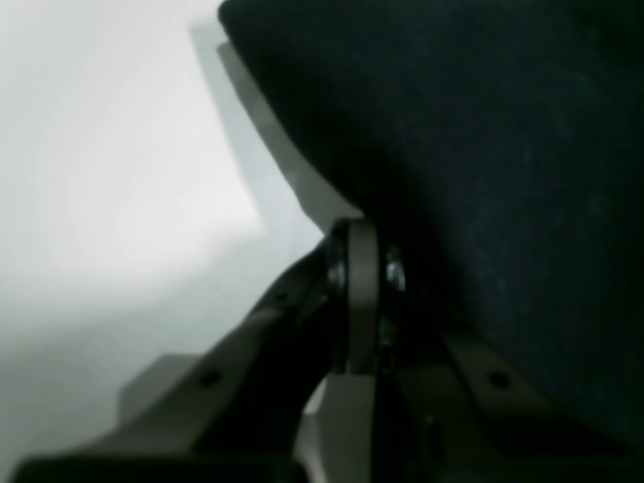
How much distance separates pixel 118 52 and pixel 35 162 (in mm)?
40

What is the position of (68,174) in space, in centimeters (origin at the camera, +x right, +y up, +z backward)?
(-7.3, 1.9, -11.2)

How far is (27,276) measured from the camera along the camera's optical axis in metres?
0.110

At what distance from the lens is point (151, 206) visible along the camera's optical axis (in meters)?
0.113

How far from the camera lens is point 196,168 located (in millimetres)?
115

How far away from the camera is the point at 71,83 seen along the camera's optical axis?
11.3cm

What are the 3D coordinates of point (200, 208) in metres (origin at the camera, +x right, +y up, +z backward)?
(-0.036, 0.010, -0.114)

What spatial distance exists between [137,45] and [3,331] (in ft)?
0.297

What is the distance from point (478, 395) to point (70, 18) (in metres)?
0.147

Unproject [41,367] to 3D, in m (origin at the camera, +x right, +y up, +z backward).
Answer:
(-0.079, -0.036, -0.110)

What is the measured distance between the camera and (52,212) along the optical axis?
0.111 m

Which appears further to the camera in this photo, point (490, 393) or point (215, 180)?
point (215, 180)

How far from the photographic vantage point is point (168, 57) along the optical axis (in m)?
0.116

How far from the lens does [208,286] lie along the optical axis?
11.3cm

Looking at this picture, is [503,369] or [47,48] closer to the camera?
[503,369]

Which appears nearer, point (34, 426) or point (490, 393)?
point (490, 393)

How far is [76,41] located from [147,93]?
0.98 inches

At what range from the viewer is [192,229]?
11.3cm

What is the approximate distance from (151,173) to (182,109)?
2.2 centimetres

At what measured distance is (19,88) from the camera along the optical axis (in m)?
0.112

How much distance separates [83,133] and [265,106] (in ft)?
0.173
